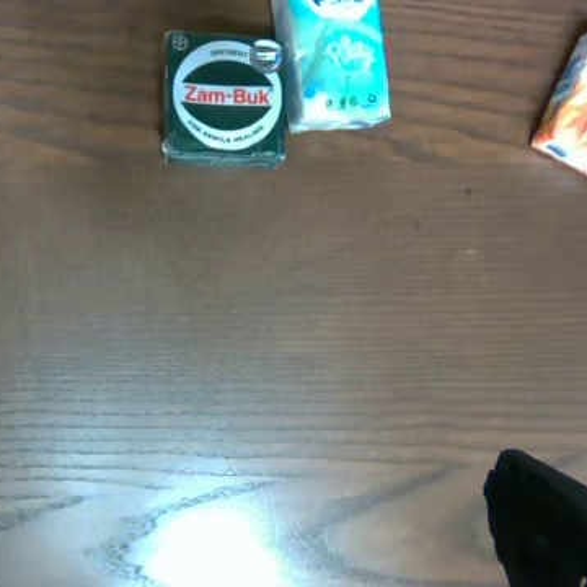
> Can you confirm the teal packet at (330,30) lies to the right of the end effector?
yes
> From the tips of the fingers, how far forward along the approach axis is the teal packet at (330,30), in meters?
about 0.228 meters
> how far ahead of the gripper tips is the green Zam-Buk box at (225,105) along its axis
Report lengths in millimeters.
about 214 millimeters
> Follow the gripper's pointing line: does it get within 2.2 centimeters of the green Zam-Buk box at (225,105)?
no
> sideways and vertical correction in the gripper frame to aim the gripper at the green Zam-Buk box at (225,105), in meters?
left: 0.001 meters; up: 0.040 meters
